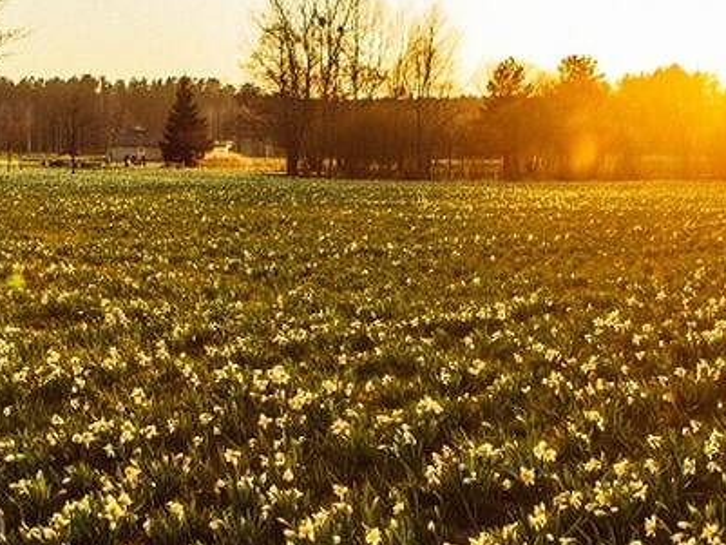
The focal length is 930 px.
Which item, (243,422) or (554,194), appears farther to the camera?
(554,194)

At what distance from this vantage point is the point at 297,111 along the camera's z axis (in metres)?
77.2

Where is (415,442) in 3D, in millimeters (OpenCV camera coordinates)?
(361, 1226, 6880)

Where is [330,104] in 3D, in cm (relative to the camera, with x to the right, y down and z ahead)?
(-297, -1456, 7908)

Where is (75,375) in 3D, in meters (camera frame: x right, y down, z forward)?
(-2.78, 0.98, 8.82)

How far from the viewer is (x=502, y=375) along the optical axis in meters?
8.76

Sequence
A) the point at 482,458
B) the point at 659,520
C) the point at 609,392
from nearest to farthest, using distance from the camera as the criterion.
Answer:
the point at 659,520, the point at 482,458, the point at 609,392

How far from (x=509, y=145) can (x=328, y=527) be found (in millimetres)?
73559

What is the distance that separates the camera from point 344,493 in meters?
5.72

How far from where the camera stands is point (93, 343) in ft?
34.2

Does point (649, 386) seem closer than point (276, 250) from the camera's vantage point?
Yes

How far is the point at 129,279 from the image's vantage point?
15.2 meters

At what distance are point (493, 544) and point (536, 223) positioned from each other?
72.6 feet

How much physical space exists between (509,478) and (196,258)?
43.2ft

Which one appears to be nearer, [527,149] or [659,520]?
[659,520]

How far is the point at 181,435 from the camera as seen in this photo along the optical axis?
721 cm

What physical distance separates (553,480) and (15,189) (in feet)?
137

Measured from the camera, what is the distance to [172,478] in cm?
614

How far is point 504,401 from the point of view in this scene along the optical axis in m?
8.00

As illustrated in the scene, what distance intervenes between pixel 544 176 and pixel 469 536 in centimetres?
7696

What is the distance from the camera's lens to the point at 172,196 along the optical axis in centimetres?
3936

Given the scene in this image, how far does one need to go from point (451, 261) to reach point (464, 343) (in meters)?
7.63

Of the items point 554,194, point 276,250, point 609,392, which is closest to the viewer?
point 609,392
